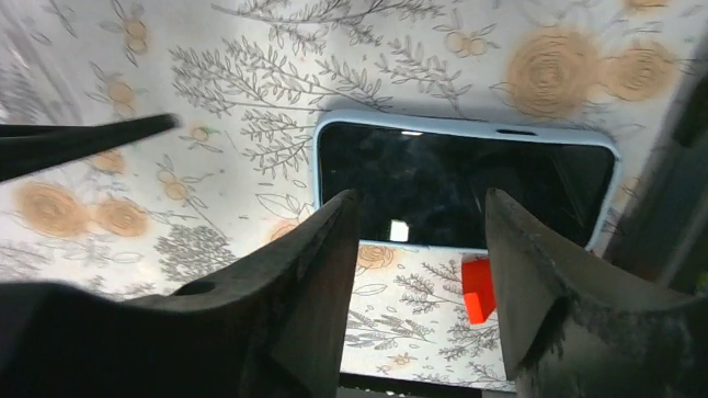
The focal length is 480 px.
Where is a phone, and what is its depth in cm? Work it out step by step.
Pixel: (421, 165)
Endpoints: (314, 173), (610, 198)
Span in the image = sqrt((610 - 314)**2 + (198 - 173)**2) = 297 px
Actual span ~ 15.1 cm
Depth = focal length * actual span / span in the image = 480 * 15.1 / 297 = 24.4 cm
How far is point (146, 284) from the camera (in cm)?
29.8
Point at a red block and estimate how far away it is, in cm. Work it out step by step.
Pixel: (476, 271)
Endpoints: (473, 261), (483, 321)
Span in the image = sqrt((483 - 473)**2 + (321 - 261)**2) = 61 px
Actual span ~ 3.4 cm
Depth = focal length * actual span / span in the image = 480 * 3.4 / 61 = 26.8 cm
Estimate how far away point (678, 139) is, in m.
0.221
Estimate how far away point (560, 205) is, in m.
0.245
